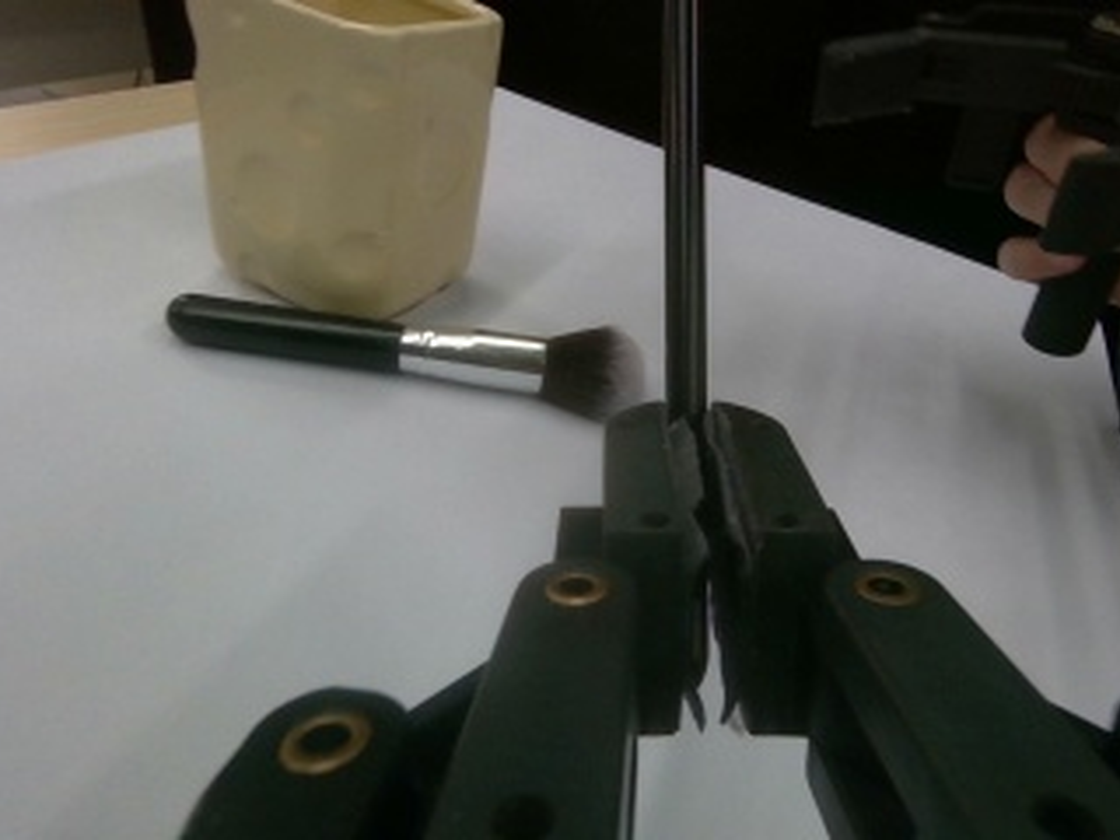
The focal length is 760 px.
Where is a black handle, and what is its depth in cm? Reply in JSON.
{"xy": [232, 323], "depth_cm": 25.5}
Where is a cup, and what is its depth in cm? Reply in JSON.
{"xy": [344, 82], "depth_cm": 23.0}
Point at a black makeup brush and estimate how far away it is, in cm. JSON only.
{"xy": [575, 369], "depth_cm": 26.9}
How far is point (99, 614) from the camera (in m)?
0.18
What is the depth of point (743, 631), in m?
0.08
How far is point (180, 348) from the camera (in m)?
0.26
